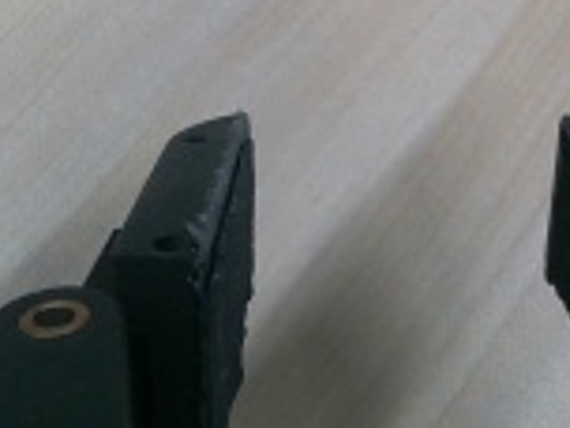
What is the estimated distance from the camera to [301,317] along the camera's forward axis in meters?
0.134

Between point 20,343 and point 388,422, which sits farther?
point 388,422

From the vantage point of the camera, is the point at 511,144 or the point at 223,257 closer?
the point at 223,257

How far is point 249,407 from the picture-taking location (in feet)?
0.427

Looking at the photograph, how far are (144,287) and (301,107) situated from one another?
75 mm

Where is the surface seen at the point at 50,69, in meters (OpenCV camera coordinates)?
(-0.040, -0.025, 0.142)

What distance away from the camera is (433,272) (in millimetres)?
138

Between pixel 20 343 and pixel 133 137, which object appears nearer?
pixel 20 343

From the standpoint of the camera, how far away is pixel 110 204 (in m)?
0.137

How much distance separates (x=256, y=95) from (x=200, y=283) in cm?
7.4

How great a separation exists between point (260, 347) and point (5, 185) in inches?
1.94

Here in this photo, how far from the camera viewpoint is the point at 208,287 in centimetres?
7.6

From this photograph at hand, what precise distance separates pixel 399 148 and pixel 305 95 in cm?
1.9

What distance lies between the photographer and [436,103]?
0.145 m

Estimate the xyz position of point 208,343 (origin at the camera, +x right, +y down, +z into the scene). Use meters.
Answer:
(-0.007, 0.012, 0.076)

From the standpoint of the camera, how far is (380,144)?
14.3 centimetres

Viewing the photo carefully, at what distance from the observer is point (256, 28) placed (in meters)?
0.147

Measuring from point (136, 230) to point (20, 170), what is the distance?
0.221 ft

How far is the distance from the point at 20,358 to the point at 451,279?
0.087m

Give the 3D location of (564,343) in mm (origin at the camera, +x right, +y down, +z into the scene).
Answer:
(47, 21, 136)

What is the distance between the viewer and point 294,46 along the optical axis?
0.479ft
